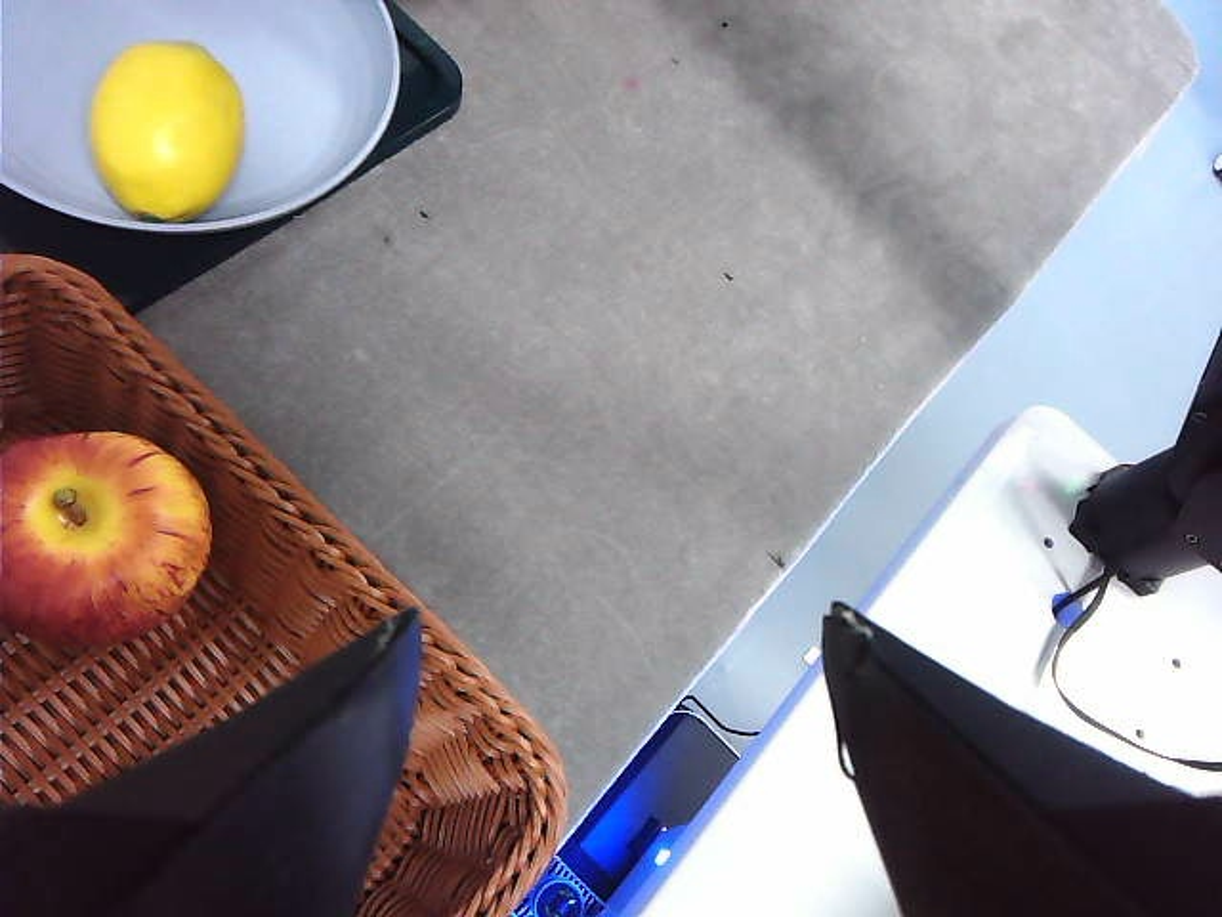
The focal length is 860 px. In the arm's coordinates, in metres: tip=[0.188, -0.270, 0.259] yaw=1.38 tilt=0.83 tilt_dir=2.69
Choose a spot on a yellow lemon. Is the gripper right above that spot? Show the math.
Yellow lemon: pixel (167, 127)
Where the gripper would land: (475, 768)
Gap right in the image ≈ -0.144 m
Gap up in the image ≈ 0.246 m
Image right, in the arm's axes = (cos(yaw), sin(yaw)) = (cos(1.38), sin(1.38)) = (0.190, 0.982)
Image up, in the arm's axes = (-sin(yaw), cos(yaw)) = (-0.982, 0.190)
Move = gap right × image right + gap up × image up = -0.144 × (0.190, 0.982) + 0.246 × (-0.982, 0.190) = (-0.269, -0.095) m
Goal = tip + move = (0.188, -0.270) + (-0.269, -0.095) = (-0.081, -0.365) m
Distance to move = √((-0.269)² + (-0.095)²) = 0.285 m
Lined up (within 0.02 m)? 0.285 ≥ 0.02, so no
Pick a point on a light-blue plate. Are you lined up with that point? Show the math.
Light-blue plate: pixel (325, 79)
Where the gripper would land: (475, 768)
Gap right in the image ≈ -0.096 m
Gap up in the image ≈ 0.337 m
Image right, in the arm's axes = (cos(yaw), sin(yaw)) = (cos(1.38), sin(1.38)) = (0.190, 0.982)
Image up, in the arm's axes = (-sin(yaw), cos(yaw)) = (-0.982, 0.190)
Move = gap right × image right + gap up × image up = -0.096 × (0.190, 0.982) + 0.337 × (-0.982, 0.190) = (-0.349, -0.030) m
Goal = tip + move = (0.188, -0.270) + (-0.349, -0.030) = (-0.161, -0.300) m
Distance to move = √((-0.349)² + (-0.030)²) = 0.350 m
Lined up (within 0.02 m)? 0.350 ≥ 0.02, so no
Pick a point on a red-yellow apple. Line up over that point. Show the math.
Red-yellow apple: pixel (94, 535)
Where the gripper would land: (475, 768)
Gap right in the image ≈ -0.127 m
Gap up in the image ≈ 0.064 m
Image right, in the arm's axes = (cos(yaw), sin(yaw)) = (cos(1.38), sin(1.38)) = (0.190, 0.982)
Image up, in the arm's axes = (-sin(yaw), cos(yaw)) = (-0.982, 0.190)
Move = gap right × image right + gap up × image up = -0.127 × (0.190, 0.982) + 0.064 × (-0.982, 0.190) = (-0.087, -0.113) m
Goal = tip + move = (0.188, -0.270) + (-0.087, -0.113) = (0.101, -0.383) m
Distance to move = √((-0.087)² + (-0.113)²) = 0.143 m
Lined up already (within 0.02 m)? 0.143 ≥ 0.02, so no
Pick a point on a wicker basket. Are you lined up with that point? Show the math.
Wicker basket: pixel (289, 631)
Where the gripper would land: (475, 768)
Gap right in the image ≈ -0.072 m
Gap up in the image ≈ 0.052 m
Image right, in the arm's axes = (cos(yaw), sin(yaw)) = (cos(1.38), sin(1.38)) = (0.190, 0.982)
Image up, in the arm's axes = (-sin(yaw), cos(yaw)) = (-0.982, 0.190)
Move = gap right × image right + gap up × image up = -0.072 × (0.190, 0.982) + 0.052 × (-0.982, 0.190) = (-0.065, -0.061) m
Goal = tip + move = (0.188, -0.270) + (-0.065, -0.061) = (0.123, -0.331) m
Distance to move = √((-0.065)² + (-0.061)²) = 0.089 m
Lined up (within 0.02 m)? 0.089 ≥ 0.02, so no
